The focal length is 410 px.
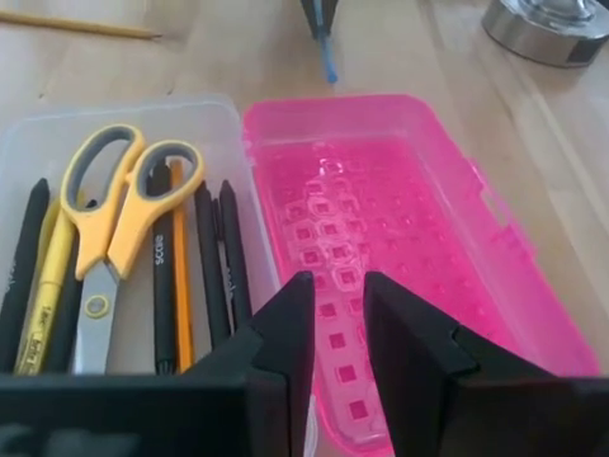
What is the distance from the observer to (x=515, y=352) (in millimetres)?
218

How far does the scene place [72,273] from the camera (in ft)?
0.67

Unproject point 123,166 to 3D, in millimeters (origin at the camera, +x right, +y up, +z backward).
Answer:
(-103, 35, -233)

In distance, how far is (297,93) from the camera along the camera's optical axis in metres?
0.34

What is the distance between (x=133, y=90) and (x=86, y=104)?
35 mm

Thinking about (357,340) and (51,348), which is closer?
(51,348)

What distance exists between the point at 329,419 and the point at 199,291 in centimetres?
9.0

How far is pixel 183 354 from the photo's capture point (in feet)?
0.62

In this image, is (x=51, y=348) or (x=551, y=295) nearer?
(x=51, y=348)

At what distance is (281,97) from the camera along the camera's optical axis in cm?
33.2

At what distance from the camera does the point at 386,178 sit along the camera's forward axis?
28.5cm

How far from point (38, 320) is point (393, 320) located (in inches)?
6.95

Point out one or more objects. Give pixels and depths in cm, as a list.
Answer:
- lid [407, 217]: 26.6 cm

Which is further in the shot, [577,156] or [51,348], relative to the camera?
[577,156]

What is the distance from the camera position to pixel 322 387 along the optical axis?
195 mm

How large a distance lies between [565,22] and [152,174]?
16.76 inches

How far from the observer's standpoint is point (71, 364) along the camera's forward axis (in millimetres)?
182

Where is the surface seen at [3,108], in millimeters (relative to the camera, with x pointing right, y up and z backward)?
(-211, 84, -285)
